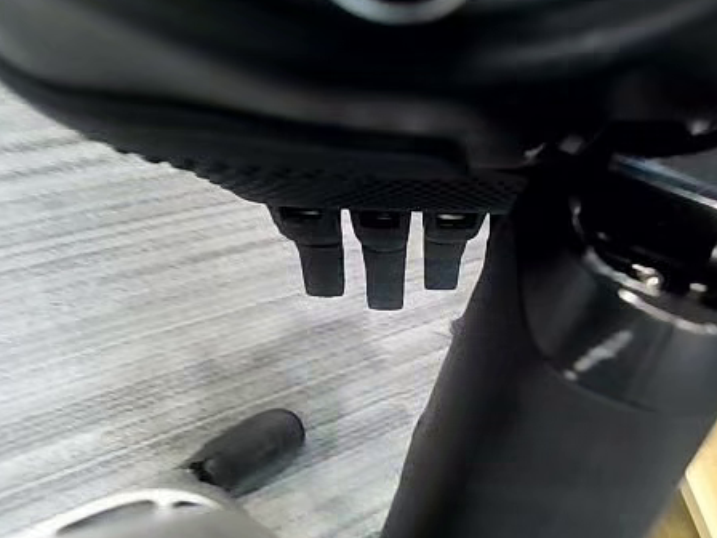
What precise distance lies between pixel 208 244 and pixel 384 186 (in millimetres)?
514

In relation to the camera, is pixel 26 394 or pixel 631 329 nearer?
pixel 631 329

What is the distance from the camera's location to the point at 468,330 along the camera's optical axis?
6.0 centimetres

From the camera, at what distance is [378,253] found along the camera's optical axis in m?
0.15

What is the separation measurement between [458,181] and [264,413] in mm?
500

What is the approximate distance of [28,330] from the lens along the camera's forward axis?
0.53m

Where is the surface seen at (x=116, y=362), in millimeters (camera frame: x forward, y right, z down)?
(532, -241, 96)

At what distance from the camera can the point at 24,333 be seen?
0.53m

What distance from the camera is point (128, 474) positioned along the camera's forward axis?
0.51 meters

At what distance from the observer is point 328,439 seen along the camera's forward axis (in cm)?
53.9

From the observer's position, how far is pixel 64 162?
1.856 ft

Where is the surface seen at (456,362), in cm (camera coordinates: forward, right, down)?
(6.1, 1.3, 1.2)

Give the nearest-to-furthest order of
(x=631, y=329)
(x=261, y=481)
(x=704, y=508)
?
(x=631, y=329)
(x=704, y=508)
(x=261, y=481)

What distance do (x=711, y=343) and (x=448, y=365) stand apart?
0.03 meters

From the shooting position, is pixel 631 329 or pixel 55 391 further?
pixel 55 391

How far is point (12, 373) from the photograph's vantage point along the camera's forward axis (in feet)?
1.71

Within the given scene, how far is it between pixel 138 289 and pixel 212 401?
0.14m

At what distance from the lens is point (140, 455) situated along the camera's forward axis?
1.693ft

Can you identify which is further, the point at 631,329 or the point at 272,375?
the point at 272,375

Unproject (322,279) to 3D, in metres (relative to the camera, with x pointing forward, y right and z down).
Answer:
(0.172, -0.012, 0.004)

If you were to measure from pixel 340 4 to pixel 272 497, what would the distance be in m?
0.55

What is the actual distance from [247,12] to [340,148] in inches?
0.71

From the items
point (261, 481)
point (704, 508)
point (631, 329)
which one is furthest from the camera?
point (261, 481)
